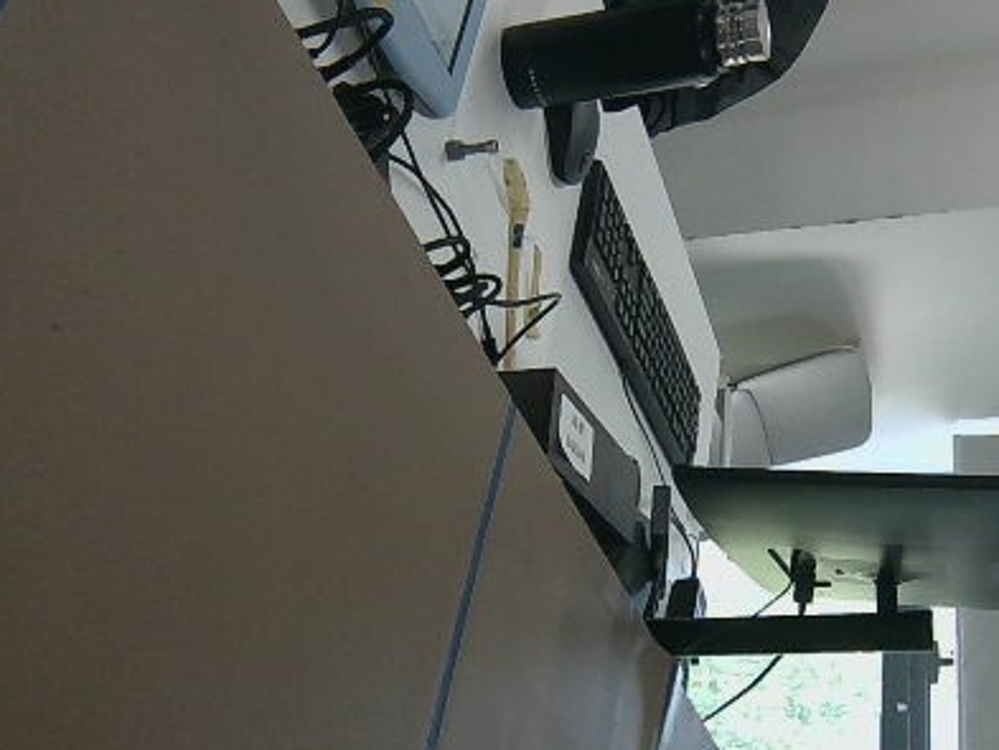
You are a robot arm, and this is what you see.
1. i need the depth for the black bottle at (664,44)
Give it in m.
0.983
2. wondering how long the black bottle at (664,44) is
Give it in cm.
22.7
